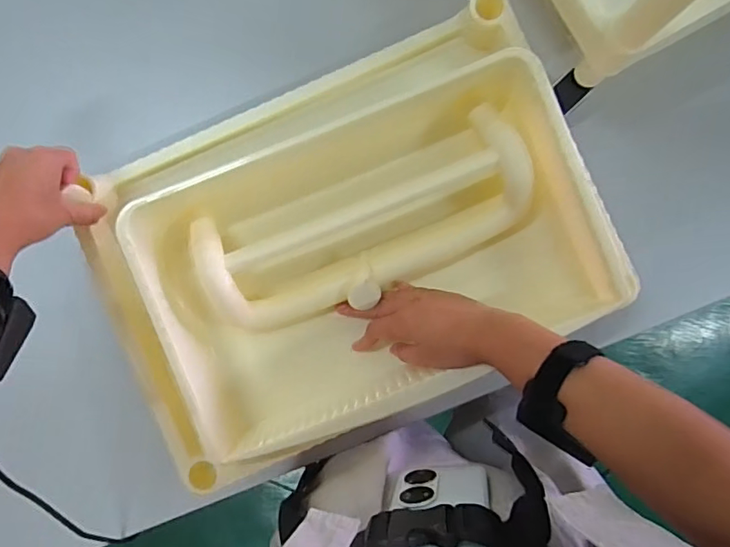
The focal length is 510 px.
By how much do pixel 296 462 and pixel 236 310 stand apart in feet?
0.63

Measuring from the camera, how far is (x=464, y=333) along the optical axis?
1.450ft

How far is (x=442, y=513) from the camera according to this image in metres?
0.33

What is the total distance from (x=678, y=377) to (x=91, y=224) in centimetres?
141.1

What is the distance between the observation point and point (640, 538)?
0.789ft

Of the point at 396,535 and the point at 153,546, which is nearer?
the point at 396,535

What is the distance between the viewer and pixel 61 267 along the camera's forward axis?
1.773 ft

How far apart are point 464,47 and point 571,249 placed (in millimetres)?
228

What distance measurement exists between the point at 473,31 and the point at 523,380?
344 millimetres

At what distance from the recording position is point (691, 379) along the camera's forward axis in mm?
1384

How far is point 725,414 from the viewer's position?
4.764 feet

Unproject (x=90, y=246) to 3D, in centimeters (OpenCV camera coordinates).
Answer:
(-26.2, -2.5, 48.3)

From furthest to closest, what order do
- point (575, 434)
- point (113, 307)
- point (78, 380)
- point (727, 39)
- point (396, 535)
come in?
point (727, 39), point (78, 380), point (113, 307), point (575, 434), point (396, 535)

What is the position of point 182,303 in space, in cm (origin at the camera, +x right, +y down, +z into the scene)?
(-17.8, 3.0, 49.6)

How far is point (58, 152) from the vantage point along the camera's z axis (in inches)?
17.74

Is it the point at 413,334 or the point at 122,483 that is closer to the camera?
the point at 413,334

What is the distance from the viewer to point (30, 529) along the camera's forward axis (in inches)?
23.11

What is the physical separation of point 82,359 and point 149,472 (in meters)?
0.15

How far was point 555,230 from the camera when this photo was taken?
0.52 meters

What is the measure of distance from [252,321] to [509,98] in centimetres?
33.3

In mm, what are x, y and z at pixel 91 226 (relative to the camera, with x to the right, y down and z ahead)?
(-262, -45, 486)

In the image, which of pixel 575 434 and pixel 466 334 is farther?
pixel 466 334

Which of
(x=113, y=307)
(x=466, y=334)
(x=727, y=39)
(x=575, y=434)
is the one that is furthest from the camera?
(x=727, y=39)
